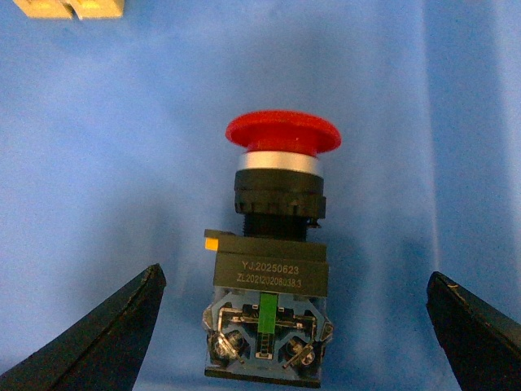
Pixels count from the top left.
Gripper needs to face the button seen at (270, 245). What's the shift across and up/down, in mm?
Left by 6 mm and up by 13 mm
